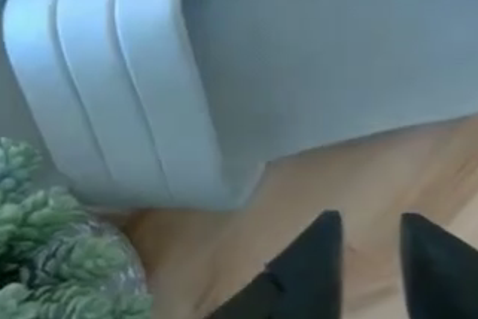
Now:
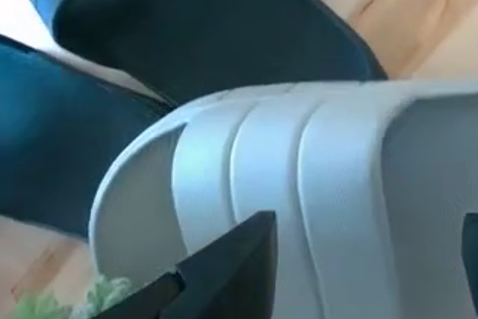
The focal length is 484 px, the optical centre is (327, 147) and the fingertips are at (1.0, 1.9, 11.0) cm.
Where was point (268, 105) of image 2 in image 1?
out of view
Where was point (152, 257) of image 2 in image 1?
out of view
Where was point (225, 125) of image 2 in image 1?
out of view
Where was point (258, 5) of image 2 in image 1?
out of view
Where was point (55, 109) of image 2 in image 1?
out of view
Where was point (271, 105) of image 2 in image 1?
out of view
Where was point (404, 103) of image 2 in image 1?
out of view
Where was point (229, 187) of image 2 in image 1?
[60, 38]
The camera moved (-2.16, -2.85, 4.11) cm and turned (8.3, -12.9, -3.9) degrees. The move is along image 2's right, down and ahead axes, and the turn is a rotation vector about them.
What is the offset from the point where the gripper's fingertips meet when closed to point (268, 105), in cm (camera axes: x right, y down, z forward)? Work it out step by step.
Match in image 1: out of view, so can't triangulate
Depth by eye ≈ 15.2 cm
Right of the camera = (x - centre x) * depth / focal length = (268 - 327) * 15.2 / 484 = -1.9 cm
Down from the camera = (y - centre y) * depth / focal length = (105 - 147) * 15.2 / 484 = -1.3 cm
Offset = (right, down, depth) - fingertips = (-1.9, -1.3, 15.2) - (1.0, 1.9, 11.0) = (-2.9, -3.2, 4.2) cm
Between the fingers? no
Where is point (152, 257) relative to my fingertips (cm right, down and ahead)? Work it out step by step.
Match in image 1: out of view, so can't triangulate
Depth by eye ≈ 18.6 cm
Right of the camera = (x - centre x) * depth / focal length = (152 - 327) * 18.6 / 484 = -6.7 cm
Down from the camera = (y - centre y) * depth / focal length = (257 - 147) * 18.6 / 484 = 4.2 cm
Offset = (right, down, depth) - fingertips = (-6.7, 4.2, 18.6) - (1.0, 1.9, 11.0) = (-7.7, 2.3, 7.6) cm
Between the fingers? no
